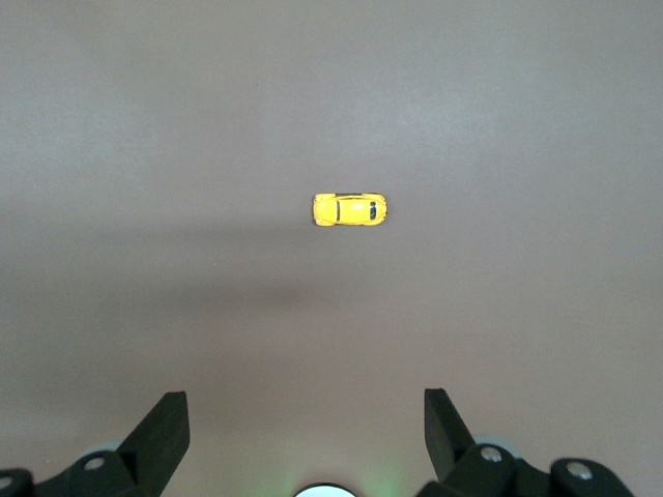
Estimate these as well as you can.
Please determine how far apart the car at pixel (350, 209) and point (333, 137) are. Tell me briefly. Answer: I get 11.2 cm.
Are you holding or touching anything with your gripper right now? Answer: No, nothing.
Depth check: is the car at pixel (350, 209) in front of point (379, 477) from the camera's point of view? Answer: yes
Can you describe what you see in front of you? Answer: A small yellow toy car, seen from above, sits on a plain grey surface with soft reflections and shadows. Two black gripper fingers reach in from the bottom corners, and part of a bright white rounded shape shows at the bottom edge between them.
